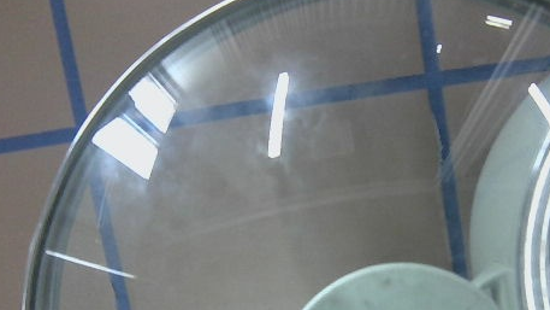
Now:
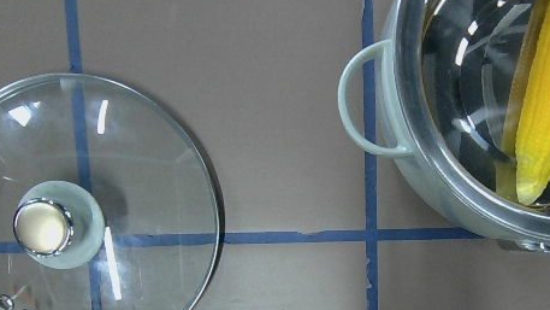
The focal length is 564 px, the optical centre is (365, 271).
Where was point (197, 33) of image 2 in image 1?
[247, 216]
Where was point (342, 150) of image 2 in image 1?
out of view
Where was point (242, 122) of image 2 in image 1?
hidden
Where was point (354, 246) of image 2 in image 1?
out of view
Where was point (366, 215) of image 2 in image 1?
out of view
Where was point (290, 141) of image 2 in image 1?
out of view
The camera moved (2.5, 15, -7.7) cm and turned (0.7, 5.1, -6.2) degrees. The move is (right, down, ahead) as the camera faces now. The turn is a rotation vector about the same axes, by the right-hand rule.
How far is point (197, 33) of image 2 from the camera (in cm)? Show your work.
In image 1: (247, 216)
Lens distortion: small
With the camera's turn undone = (247, 216) rotated by (-0.7, -5.1, 6.2) degrees = (200, 206)
Shift in y = 206 - 33 = 173 px
Pixels from centre = 206 - 271 = -65 px
Depth = (focal length · move down - pixels from centre · move ahead) / shift = (564 · 15 - (-65) · (-7.7)) / 173 = (8460 - 500.5) / 173 = 7959.5 / 173 = 46.0 cm
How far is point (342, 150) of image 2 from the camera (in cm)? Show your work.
In image 1: out of view, so can't triangulate
Depth ≈ 47.4 cm
